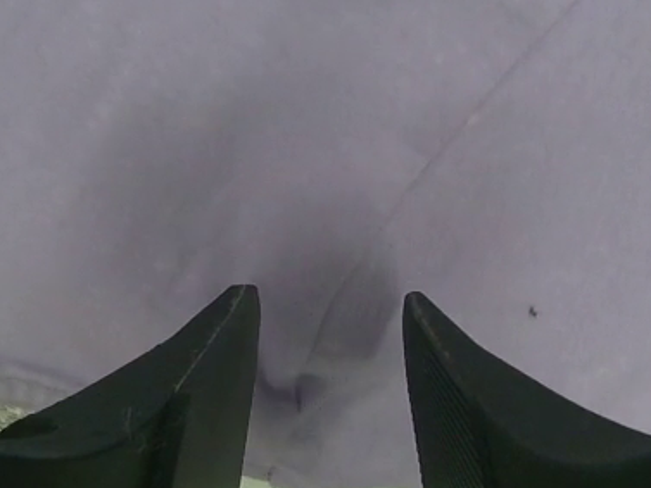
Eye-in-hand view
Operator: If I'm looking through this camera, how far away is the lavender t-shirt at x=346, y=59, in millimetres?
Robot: About 139 millimetres from the camera.
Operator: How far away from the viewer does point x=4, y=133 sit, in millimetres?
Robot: About 144 millimetres from the camera.
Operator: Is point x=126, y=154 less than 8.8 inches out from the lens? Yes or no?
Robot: yes
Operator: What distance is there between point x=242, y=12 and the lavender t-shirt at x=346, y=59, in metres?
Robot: 0.023 metres
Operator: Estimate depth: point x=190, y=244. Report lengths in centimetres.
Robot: Close to 15.8 centimetres.
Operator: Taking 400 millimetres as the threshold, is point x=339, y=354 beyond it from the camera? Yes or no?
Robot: no
